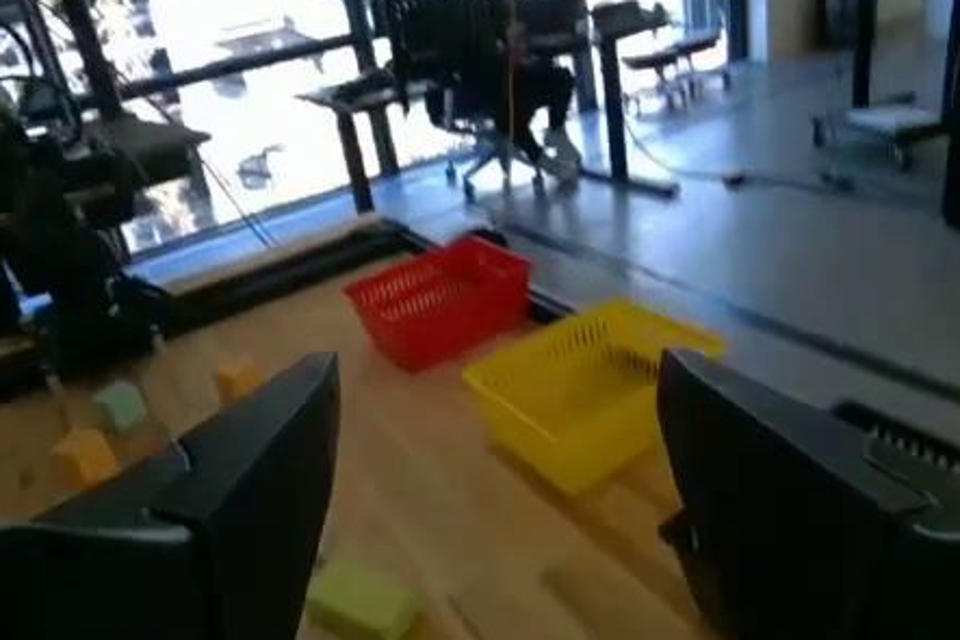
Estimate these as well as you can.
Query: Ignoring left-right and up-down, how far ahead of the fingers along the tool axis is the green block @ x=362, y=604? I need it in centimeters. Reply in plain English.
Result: Projected onto the approach axis, the distance from the fingertips to the green block @ x=362, y=604 comes to 20 centimeters.
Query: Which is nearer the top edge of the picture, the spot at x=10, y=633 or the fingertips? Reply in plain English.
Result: The fingertips are closer to the top edge than the spot at x=10, y=633.
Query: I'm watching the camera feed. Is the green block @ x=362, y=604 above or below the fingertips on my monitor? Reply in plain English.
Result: In the image, the green block @ x=362, y=604 is below the fingertips.
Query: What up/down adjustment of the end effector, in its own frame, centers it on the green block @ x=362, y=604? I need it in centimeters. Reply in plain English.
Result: The up/down offset of the green block @ x=362, y=604 from the tool axis, in the gripper frame, is 25 centimeters down.
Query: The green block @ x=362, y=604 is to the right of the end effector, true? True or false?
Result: False
